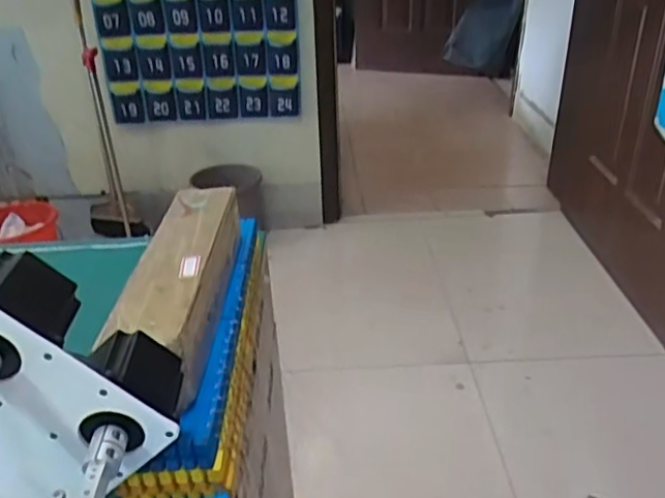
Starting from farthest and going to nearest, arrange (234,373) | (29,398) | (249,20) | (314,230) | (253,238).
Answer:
(249,20), (314,230), (253,238), (234,373), (29,398)

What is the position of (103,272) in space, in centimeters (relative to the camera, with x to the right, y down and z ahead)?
(-30.0, 3.1, 83.1)

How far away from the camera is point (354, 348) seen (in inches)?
66.85

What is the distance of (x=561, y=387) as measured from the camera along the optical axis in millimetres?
1571

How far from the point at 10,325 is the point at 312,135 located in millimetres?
1812

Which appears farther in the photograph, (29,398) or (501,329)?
(501,329)

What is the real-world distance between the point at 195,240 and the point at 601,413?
1.276 m

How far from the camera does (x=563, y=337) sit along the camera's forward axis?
5.553 ft

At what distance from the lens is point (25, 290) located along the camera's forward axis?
39.1 cm

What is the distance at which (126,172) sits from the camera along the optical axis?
7.958ft

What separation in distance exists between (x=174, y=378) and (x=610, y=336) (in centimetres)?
155.9

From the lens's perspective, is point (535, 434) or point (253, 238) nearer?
point (253, 238)

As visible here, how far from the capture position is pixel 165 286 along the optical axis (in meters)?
0.511

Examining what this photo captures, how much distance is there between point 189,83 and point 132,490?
206.0 cm

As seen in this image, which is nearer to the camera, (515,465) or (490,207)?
(515,465)

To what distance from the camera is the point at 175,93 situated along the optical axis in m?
2.376

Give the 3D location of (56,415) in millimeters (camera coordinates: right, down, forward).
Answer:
(-162, 98, 370)

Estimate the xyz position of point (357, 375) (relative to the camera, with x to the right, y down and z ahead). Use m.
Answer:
(0.064, 0.327, 1.633)

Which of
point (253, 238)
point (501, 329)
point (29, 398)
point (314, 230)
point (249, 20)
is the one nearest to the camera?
point (29, 398)

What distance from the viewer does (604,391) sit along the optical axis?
62.12 inches

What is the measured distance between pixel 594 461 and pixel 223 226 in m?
1.168

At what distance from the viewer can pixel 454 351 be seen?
1.646 metres

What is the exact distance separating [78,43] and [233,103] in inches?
29.52
